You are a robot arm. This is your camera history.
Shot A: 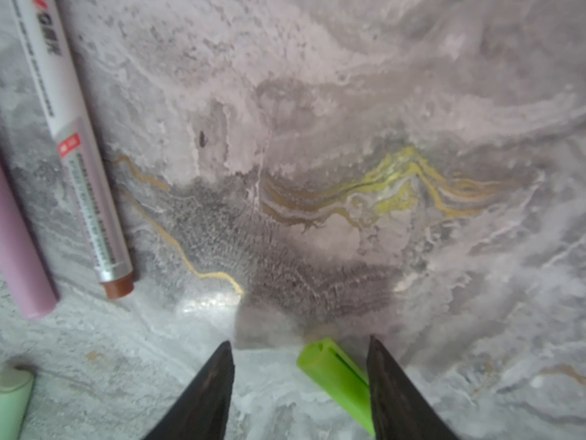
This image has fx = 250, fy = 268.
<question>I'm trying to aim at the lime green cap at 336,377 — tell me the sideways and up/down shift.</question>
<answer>15 millimeters right / 2 millimeters down.</answer>
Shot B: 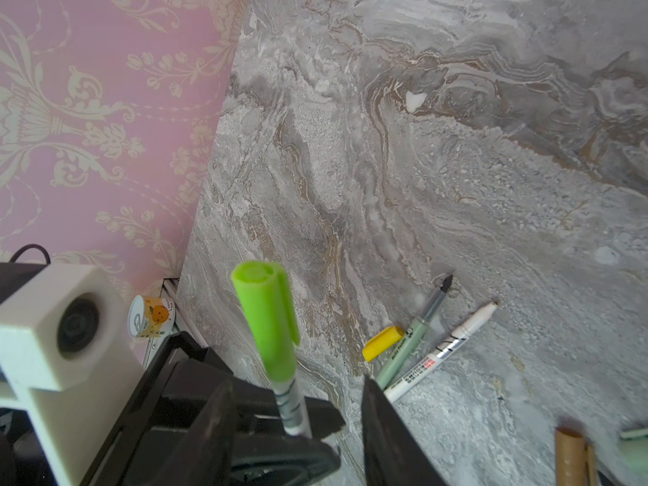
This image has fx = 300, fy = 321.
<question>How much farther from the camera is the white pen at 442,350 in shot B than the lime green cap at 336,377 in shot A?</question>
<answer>138 millimeters.</answer>
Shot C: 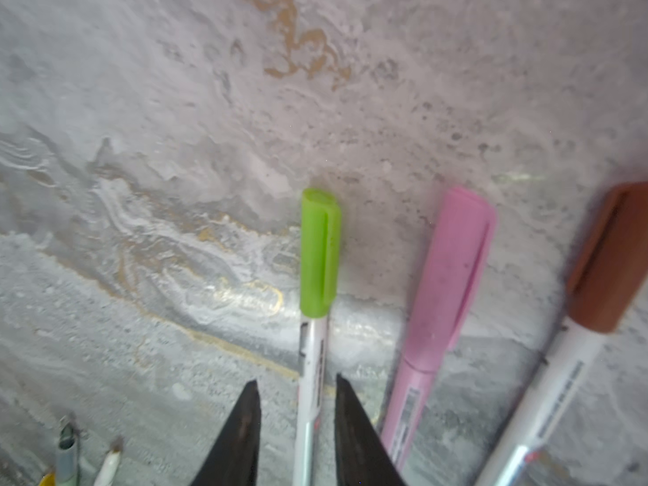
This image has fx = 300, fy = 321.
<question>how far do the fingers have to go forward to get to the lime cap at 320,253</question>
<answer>~22 millimeters.</answer>
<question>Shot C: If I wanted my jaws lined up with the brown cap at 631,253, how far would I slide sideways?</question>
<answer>90 millimeters right.</answer>
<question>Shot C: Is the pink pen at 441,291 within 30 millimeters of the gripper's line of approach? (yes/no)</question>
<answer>No.</answer>
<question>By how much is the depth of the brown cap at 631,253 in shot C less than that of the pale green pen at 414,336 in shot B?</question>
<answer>164 millimeters.</answer>
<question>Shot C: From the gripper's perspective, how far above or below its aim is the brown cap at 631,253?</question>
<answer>47 millimeters up.</answer>
